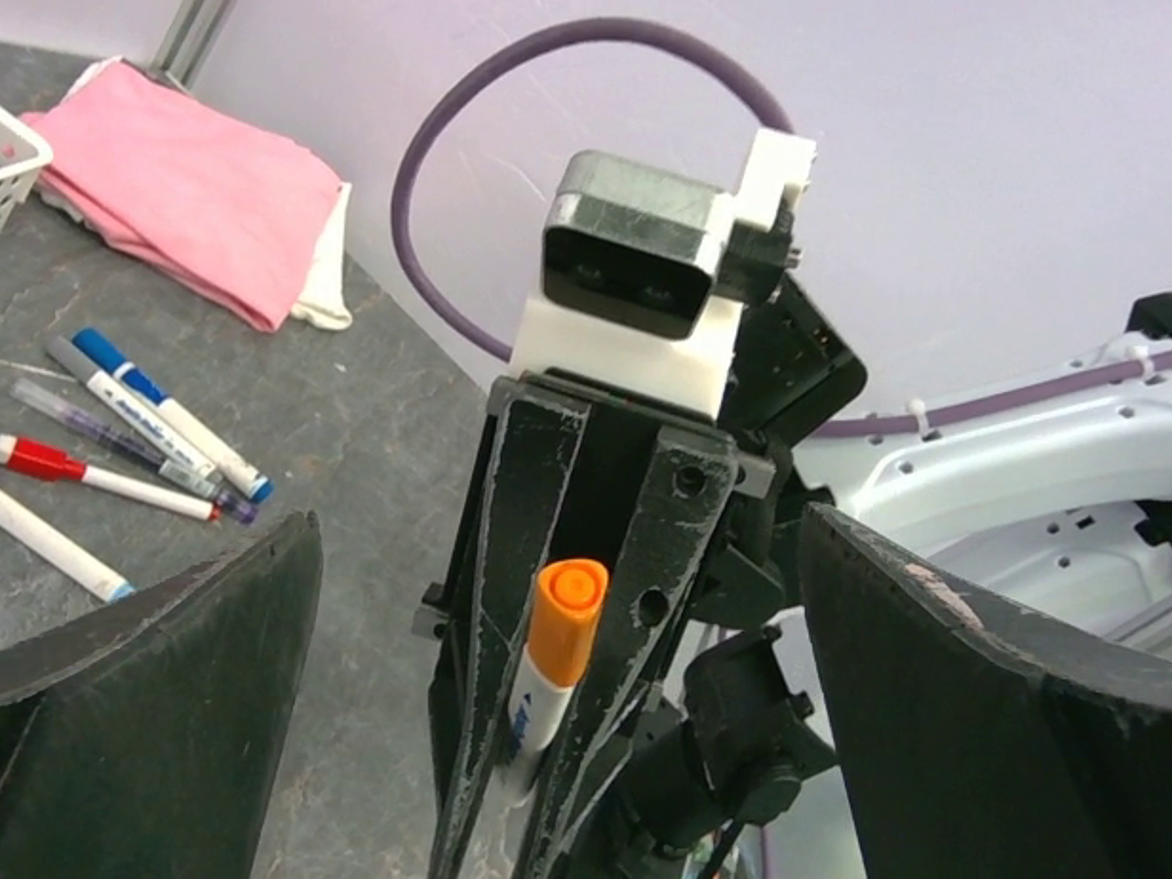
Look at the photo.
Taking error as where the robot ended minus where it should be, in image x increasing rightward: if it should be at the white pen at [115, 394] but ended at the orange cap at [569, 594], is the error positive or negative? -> positive
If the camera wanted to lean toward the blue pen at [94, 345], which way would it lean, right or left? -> left
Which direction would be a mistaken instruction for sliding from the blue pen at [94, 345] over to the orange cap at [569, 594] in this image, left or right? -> left
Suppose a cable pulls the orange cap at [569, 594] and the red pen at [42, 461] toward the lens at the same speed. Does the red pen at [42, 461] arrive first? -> no
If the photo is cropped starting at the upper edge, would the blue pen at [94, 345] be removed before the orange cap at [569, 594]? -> yes
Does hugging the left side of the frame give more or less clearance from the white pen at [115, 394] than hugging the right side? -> less
